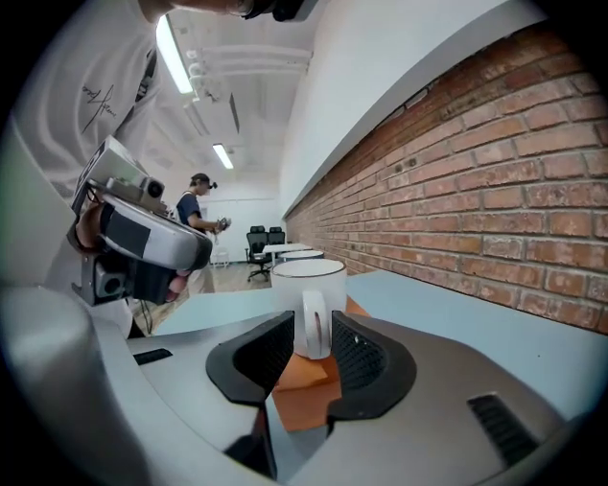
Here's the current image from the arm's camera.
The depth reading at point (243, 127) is 89.9 in.
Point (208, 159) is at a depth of 123.2 in.
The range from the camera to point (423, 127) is 12.8 in.
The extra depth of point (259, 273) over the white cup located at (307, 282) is 132.4 in.
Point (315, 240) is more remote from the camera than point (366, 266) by 35.2 in.
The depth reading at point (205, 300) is 16.2 in.
